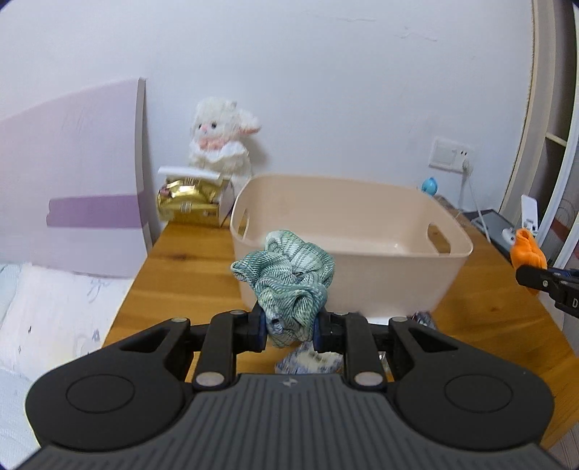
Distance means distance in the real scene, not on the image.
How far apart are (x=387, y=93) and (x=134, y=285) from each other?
2.290 feet

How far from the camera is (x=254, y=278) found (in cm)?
15.3

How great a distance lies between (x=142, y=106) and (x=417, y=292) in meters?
0.703

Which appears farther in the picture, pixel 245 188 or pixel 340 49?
pixel 340 49

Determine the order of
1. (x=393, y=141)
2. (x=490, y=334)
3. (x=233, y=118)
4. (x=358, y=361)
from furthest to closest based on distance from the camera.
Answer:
(x=393, y=141) → (x=233, y=118) → (x=490, y=334) → (x=358, y=361)

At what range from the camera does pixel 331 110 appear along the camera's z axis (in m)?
0.621

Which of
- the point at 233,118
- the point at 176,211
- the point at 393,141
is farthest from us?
the point at 393,141

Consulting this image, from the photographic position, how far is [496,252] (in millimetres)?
501

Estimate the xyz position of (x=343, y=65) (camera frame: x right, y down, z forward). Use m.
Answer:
(0.128, -0.415, 0.558)

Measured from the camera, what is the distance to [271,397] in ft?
0.177

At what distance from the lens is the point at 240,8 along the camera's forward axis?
1.511ft

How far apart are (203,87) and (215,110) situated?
0.122 metres

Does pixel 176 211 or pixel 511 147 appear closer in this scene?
pixel 176 211

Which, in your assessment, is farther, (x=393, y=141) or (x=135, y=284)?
(x=393, y=141)

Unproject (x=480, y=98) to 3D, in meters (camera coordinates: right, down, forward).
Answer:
(0.575, -0.416, 0.592)

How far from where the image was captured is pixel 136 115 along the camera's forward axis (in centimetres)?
53.1

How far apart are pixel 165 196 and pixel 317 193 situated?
0.959ft

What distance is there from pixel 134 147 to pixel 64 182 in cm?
26.8

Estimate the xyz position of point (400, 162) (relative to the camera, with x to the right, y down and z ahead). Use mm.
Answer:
(309, -208, 704)

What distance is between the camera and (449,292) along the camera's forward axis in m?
0.386

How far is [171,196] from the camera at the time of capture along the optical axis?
488 millimetres

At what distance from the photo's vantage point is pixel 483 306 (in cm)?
35.5

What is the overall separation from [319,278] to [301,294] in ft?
0.062
